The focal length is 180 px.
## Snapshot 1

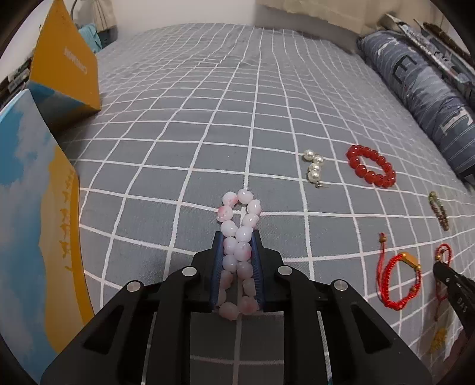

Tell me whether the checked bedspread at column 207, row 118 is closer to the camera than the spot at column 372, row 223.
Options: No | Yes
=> No
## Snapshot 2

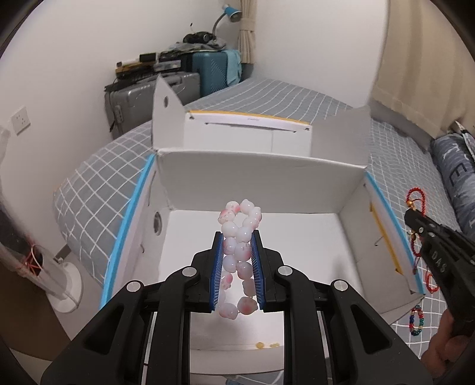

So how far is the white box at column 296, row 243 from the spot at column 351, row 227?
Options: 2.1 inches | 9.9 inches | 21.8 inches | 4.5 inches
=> 4.5 inches
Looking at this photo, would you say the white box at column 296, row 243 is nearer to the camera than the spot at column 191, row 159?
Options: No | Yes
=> No
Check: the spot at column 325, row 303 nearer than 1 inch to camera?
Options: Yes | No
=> No
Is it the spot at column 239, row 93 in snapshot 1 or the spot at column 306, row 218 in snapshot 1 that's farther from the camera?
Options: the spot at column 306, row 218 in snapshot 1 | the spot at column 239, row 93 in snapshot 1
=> the spot at column 239, row 93 in snapshot 1
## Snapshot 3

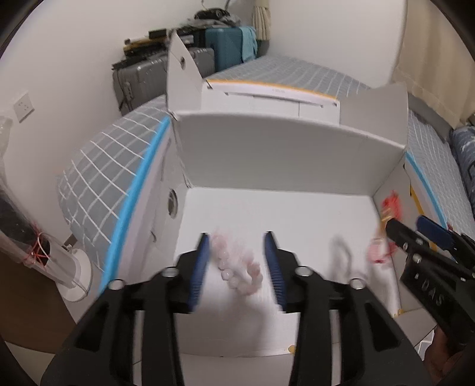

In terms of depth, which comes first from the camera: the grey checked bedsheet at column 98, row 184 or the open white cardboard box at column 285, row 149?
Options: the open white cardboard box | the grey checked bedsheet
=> the open white cardboard box
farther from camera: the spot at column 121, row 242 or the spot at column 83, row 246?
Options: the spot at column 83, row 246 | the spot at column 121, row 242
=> the spot at column 83, row 246
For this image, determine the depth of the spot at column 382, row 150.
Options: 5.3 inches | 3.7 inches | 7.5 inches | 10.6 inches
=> 7.5 inches
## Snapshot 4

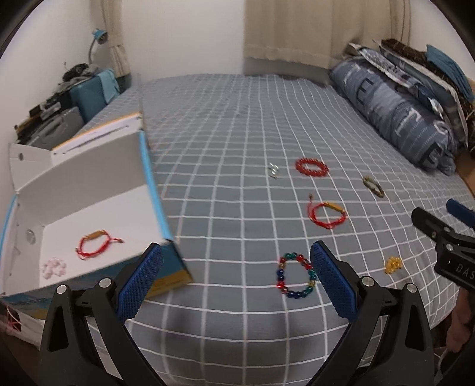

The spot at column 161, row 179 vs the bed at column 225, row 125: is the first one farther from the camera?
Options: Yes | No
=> No
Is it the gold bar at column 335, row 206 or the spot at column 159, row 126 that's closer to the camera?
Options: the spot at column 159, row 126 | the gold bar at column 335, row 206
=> the gold bar at column 335, row 206
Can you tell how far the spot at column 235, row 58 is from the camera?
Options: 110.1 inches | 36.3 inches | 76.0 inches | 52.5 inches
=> 36.3 inches
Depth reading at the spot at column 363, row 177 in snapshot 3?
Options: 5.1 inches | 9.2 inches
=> 9.2 inches
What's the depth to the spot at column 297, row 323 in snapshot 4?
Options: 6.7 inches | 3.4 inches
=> 6.7 inches
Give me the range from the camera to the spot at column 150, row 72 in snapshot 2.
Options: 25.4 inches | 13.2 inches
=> 25.4 inches
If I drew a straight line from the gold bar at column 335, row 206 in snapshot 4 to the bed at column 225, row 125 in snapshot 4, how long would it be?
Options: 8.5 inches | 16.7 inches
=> 16.7 inches
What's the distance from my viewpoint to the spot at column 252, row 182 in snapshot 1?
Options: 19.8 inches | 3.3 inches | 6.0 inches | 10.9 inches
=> 6.0 inches
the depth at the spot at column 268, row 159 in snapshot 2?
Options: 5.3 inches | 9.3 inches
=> 9.3 inches
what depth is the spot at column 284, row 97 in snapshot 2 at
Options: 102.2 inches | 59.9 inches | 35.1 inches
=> 35.1 inches
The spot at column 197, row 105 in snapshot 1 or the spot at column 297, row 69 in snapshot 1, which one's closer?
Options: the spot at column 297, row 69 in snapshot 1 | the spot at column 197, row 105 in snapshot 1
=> the spot at column 197, row 105 in snapshot 1
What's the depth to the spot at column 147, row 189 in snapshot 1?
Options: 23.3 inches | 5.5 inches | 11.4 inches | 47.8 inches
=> 5.5 inches
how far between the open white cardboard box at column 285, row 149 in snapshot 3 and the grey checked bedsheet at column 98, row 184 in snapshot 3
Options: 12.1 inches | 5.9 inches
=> 12.1 inches
